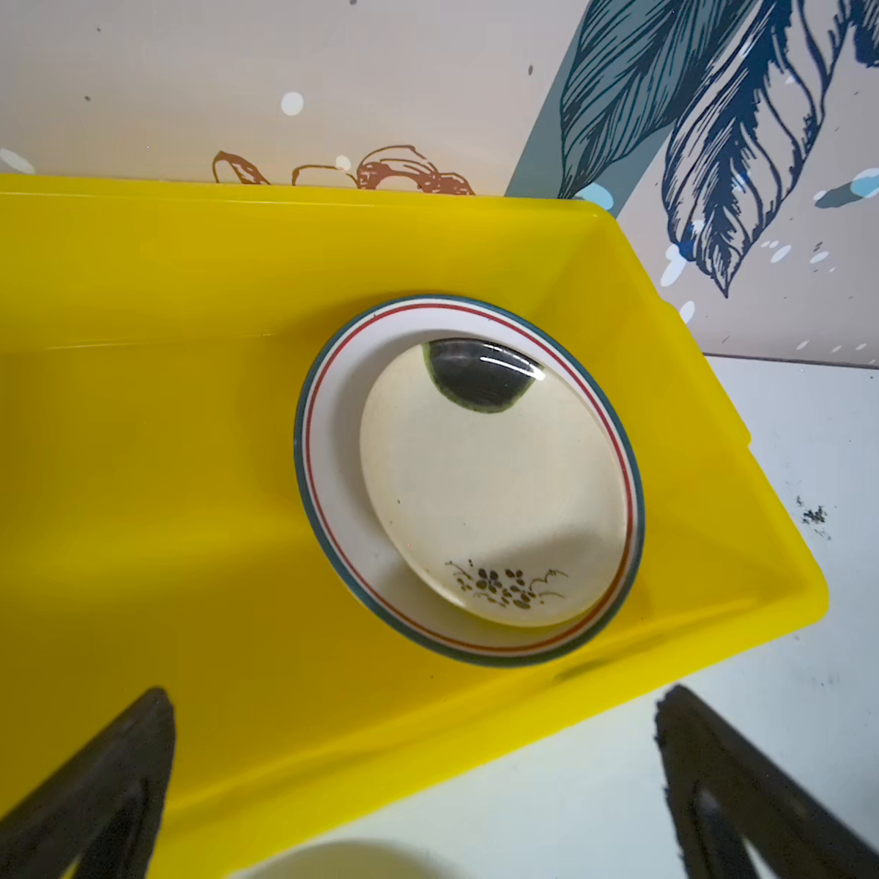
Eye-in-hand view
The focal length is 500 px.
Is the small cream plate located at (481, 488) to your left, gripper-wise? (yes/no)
No.
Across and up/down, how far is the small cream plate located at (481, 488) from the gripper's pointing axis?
4.1 cm right / 6.4 cm down.
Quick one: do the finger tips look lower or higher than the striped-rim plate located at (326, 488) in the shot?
Lower.
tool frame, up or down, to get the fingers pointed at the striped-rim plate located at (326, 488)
Down.
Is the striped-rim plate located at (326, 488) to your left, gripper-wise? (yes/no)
Yes.
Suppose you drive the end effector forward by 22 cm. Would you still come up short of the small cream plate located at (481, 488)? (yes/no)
No.
